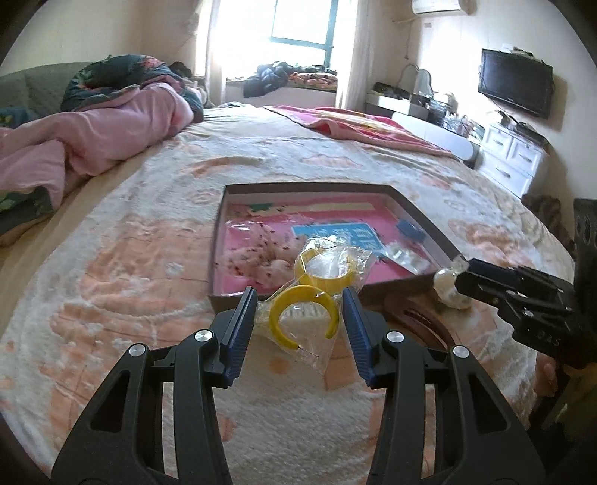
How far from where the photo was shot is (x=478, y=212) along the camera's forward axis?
46.2cm

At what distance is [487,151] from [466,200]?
135.2 cm

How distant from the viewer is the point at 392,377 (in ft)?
0.204

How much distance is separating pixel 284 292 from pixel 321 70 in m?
3.275

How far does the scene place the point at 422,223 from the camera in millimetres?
327

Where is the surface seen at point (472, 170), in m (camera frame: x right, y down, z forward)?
(0.853, -0.330, 0.852)

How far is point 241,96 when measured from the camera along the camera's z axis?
2306 millimetres

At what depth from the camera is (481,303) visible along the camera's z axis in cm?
21.7

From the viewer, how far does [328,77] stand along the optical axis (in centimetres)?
239.9

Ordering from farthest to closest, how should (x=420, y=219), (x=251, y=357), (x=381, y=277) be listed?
(x=420, y=219), (x=381, y=277), (x=251, y=357)

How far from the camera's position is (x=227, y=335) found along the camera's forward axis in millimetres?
79

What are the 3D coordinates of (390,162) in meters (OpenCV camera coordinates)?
(0.295, -0.243, 0.667)

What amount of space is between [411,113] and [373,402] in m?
2.571

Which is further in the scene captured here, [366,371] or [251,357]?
[251,357]

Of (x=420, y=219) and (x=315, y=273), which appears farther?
(x=420, y=219)

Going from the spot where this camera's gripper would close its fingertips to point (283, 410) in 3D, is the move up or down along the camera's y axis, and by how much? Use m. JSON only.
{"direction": "down", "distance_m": 0.092}

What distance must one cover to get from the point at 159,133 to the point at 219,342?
80.1 cm

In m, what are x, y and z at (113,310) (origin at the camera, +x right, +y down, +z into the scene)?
(-0.193, 0.076, 0.175)

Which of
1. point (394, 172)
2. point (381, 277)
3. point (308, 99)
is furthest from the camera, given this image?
point (308, 99)

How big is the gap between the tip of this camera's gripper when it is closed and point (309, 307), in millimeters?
12

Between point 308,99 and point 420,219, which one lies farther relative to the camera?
point 308,99

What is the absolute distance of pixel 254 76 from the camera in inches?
88.49

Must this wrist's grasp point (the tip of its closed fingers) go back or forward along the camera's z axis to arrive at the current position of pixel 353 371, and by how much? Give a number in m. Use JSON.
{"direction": "forward", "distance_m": 0.035}

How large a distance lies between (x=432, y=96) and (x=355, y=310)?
282.8cm

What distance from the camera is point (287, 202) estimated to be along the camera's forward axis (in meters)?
0.384

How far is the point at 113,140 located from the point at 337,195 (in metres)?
0.613

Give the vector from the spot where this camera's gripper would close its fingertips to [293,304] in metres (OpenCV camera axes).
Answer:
(-0.002, 0.001, -0.011)
